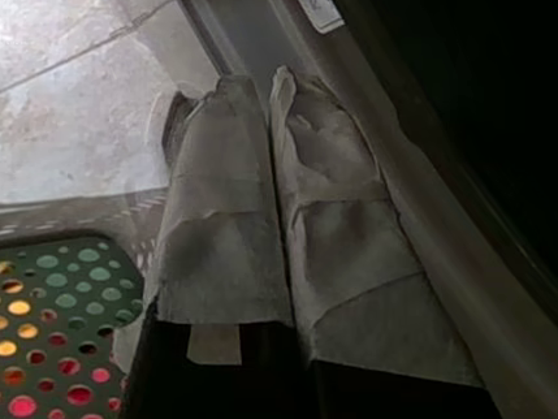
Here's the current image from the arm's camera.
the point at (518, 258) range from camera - 25.5 centimetres
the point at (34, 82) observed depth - 64.3 centimetres
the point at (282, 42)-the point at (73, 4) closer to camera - The point at (282, 42)
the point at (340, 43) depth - 29.5 centimetres
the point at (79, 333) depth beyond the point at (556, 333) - 34.2 centimetres
